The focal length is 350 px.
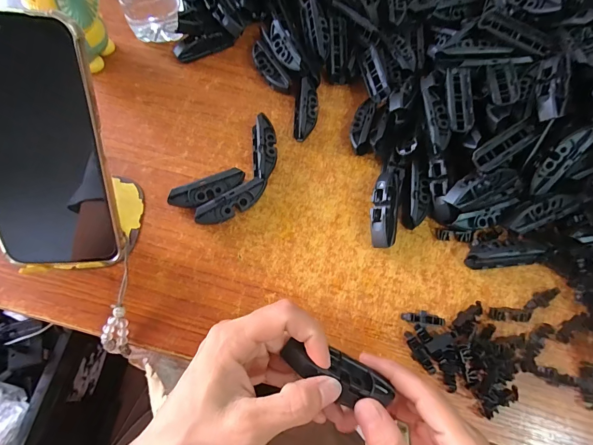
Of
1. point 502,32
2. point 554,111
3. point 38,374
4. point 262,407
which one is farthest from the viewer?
point 38,374

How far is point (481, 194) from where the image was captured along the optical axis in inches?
11.84

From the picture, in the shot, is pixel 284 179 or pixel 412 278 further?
pixel 284 179

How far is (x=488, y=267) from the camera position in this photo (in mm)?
317

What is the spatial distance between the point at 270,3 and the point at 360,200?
0.880ft

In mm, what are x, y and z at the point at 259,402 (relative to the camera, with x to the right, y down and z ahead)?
(-19, 91, 176)

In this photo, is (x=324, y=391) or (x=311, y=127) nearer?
(x=324, y=391)

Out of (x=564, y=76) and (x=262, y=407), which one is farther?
(x=564, y=76)

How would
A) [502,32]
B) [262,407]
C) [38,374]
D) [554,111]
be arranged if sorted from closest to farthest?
[262,407]
[554,111]
[502,32]
[38,374]

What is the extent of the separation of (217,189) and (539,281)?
305 millimetres

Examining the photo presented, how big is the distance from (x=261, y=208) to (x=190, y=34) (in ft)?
0.722

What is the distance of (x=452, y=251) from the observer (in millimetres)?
323

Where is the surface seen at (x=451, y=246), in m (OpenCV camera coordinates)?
(0.145, 0.022, 0.325)

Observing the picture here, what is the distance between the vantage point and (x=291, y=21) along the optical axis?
0.409 m

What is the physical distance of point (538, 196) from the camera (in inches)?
12.64

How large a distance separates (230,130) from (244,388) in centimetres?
26.0

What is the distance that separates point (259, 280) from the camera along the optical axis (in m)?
0.303

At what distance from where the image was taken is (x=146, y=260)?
304mm

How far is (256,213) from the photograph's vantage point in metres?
0.327

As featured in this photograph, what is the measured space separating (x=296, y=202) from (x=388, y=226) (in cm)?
8.9

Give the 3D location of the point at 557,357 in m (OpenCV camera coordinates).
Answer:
(0.218, 0.112, 0.289)

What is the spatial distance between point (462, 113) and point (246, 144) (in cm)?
21.2

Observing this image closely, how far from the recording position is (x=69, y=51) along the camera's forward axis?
34.0 cm
